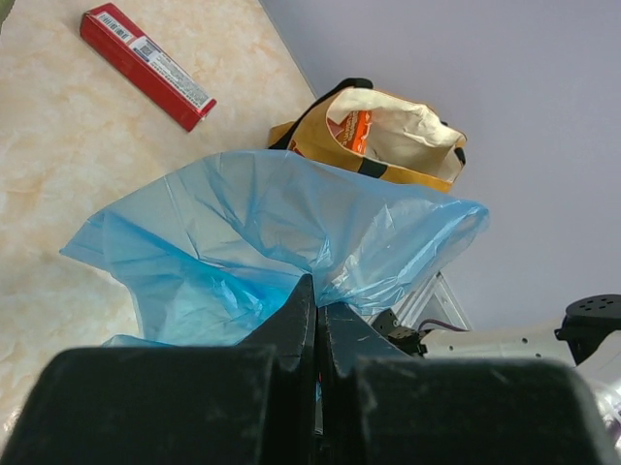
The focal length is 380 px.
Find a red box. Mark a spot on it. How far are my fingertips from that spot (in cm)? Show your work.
Where the fingertips would meet: at (317, 281), depth ~ 14.9 cm
Red box: at (107, 29), depth ~ 48.9 cm
Ahead = object depth - fingertip depth = 48.9 - 14.9 = 34.0 cm
Right of the fingertips ~ -27.2 cm
Down from the fingertips ~ -28.5 cm
Distance = sqrt(ahead**2 + right**2 + down**2) = sqrt(34.0**2 + (-27.2)**2 + (-28.5)**2) = 52.0 cm
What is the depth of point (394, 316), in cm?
75.7
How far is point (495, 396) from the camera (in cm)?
3.1
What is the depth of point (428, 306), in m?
0.86
